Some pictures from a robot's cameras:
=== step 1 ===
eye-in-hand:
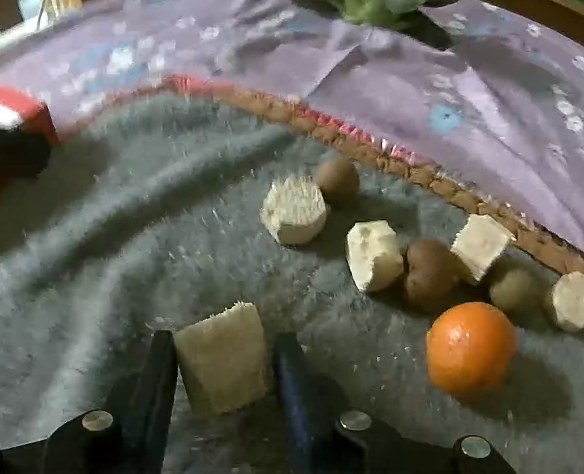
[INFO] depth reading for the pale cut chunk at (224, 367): 11 cm.
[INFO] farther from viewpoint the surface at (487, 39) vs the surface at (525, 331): The surface at (487, 39).
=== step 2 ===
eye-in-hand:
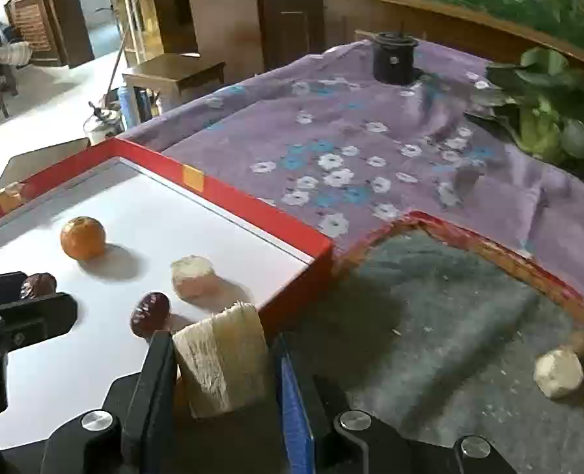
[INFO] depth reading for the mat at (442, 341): 22 cm.
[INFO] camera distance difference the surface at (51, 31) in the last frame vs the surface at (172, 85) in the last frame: 161 cm.
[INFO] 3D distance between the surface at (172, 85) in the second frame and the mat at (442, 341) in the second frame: 134 cm.
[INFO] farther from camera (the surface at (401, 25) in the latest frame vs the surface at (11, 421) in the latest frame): The surface at (401, 25) in the latest frame.
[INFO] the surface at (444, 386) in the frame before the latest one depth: 13 cm.
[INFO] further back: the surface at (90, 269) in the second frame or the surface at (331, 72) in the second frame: The surface at (331, 72) in the second frame.
